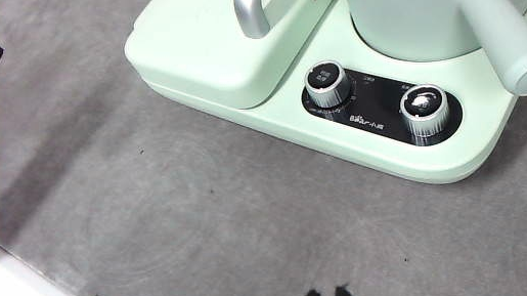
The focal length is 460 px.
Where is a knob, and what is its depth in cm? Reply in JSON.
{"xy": [327, 82], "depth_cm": 35.8}
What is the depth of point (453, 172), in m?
0.32
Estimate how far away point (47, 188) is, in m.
0.51
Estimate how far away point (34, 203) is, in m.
0.50
